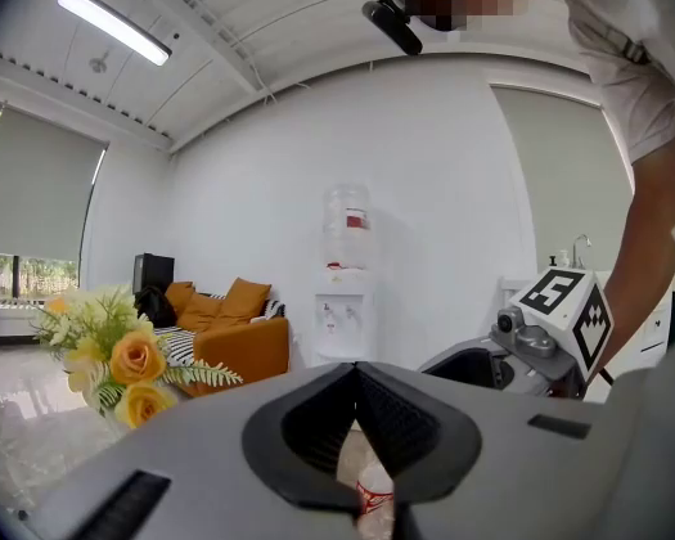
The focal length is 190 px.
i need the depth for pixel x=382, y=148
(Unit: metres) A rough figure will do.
1.23 m or so.
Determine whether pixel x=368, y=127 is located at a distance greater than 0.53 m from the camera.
yes
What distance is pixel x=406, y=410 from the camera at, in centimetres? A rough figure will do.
That's 6 cm.
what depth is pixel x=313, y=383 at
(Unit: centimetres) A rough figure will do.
Roughly 8 cm.
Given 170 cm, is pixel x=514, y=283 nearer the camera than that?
yes
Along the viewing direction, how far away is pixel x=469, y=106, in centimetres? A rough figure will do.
Looks like 99 cm.
